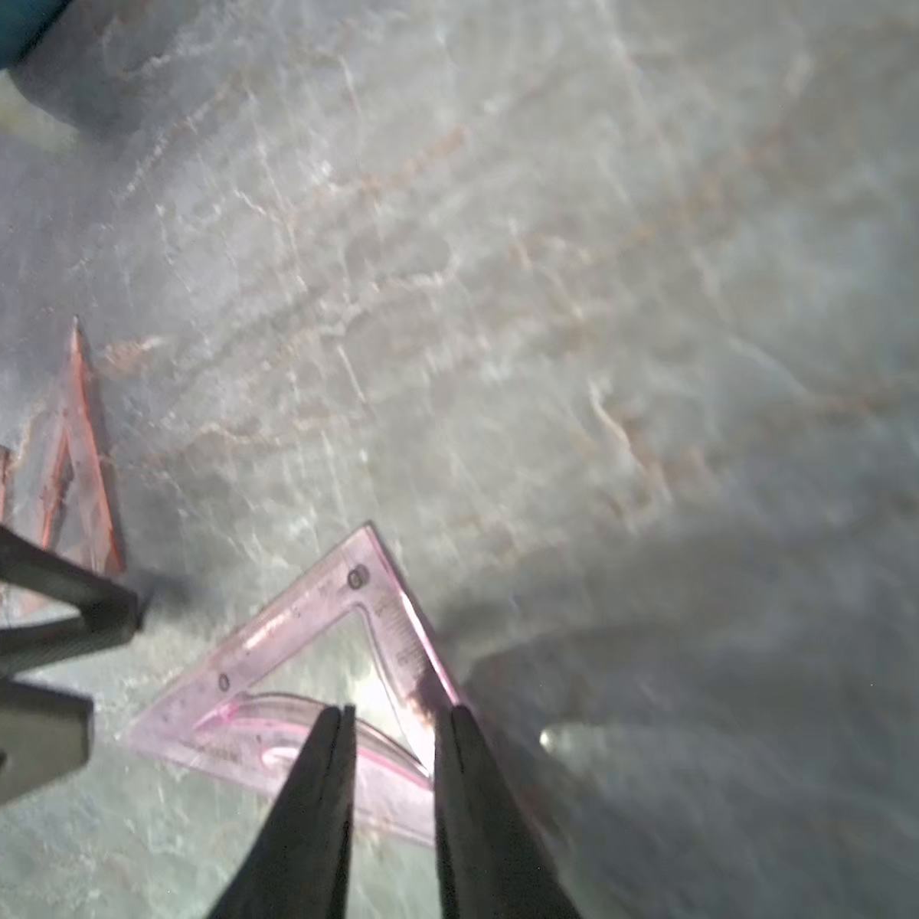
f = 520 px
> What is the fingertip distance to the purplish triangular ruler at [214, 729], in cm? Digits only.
7.3
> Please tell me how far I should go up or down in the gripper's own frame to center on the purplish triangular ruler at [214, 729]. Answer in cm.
down by 4.2
